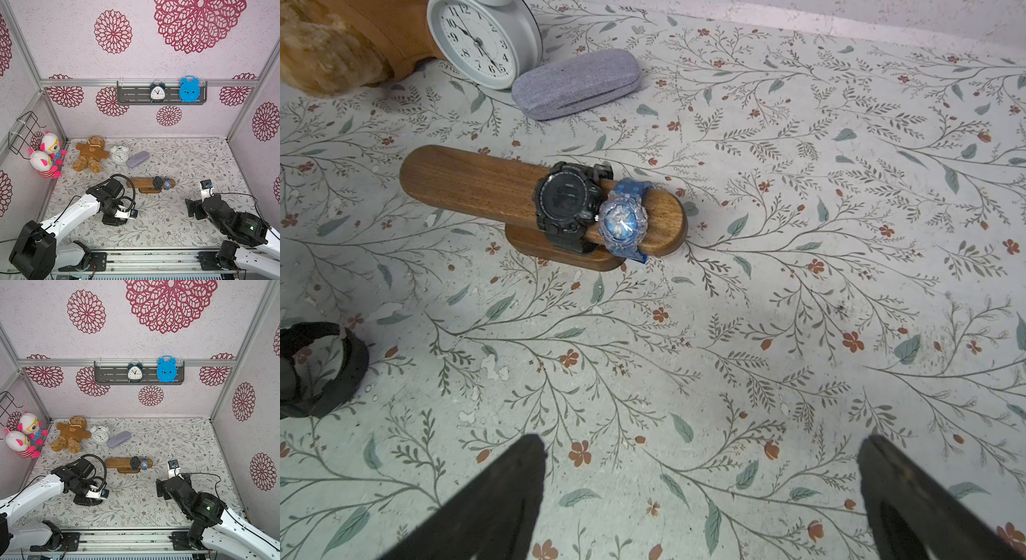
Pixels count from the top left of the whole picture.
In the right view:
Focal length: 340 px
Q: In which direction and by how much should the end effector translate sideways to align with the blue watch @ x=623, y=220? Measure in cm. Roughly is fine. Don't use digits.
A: Six centimetres left.
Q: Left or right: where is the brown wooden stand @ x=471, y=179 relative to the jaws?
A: Left.
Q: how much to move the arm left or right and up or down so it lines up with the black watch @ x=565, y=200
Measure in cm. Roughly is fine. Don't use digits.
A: Eleven centimetres left, then one centimetre up.
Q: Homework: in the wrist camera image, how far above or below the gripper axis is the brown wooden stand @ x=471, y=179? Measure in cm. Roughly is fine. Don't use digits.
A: Two centimetres up.
